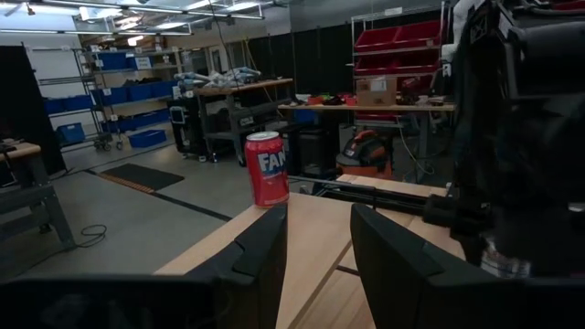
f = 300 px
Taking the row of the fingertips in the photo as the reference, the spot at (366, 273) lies below it.
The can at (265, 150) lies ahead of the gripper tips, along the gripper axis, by 35 centimetres.
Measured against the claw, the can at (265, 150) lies left.
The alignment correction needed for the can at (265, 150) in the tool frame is 6 centimetres to the left and 8 centimetres down.
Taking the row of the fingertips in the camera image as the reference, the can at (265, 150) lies above it.
